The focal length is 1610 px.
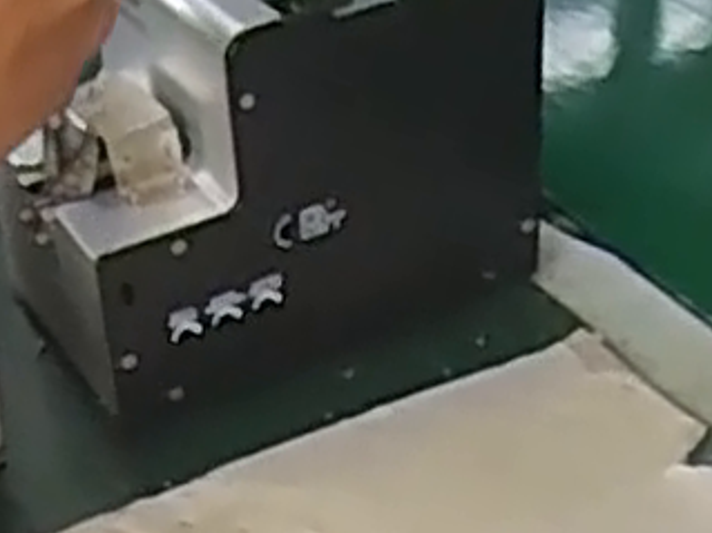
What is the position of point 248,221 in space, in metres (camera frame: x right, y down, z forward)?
(-0.037, -0.016, 0.561)

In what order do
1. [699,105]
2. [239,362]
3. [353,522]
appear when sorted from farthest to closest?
[699,105] → [239,362] → [353,522]

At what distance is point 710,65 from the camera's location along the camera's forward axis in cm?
178.3

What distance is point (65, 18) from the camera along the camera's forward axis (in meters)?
0.49

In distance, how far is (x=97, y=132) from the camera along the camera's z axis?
1.867ft

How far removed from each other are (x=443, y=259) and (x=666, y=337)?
0.287ft

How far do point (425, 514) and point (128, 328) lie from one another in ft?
0.39

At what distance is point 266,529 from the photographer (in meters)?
0.53

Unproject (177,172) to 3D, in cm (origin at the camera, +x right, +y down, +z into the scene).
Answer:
(-6.4, -3.4, 57.5)

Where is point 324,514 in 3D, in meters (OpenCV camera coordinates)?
(-0.010, 0.083, 0.537)

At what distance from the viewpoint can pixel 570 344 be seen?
613 mm

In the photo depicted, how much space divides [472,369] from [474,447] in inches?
1.87

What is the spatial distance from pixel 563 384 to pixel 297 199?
120 mm

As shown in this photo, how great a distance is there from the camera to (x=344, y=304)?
59.9 centimetres

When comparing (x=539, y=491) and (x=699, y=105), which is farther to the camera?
(x=699, y=105)

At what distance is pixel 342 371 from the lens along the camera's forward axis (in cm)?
60.8

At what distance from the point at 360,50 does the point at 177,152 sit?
0.258ft

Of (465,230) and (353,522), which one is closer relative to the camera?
(353,522)

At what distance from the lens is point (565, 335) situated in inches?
24.40

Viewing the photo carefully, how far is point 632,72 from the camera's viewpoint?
166.2 centimetres

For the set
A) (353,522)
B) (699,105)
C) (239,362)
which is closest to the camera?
(353,522)

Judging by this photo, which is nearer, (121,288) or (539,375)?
(121,288)

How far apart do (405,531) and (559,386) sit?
96 mm
